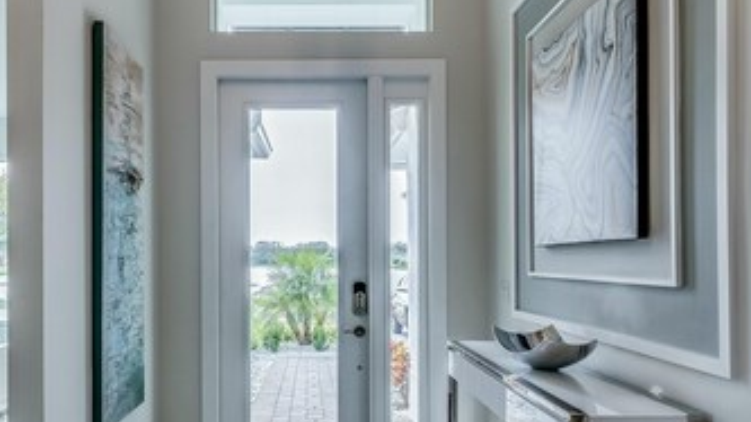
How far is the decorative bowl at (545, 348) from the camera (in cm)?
217.6
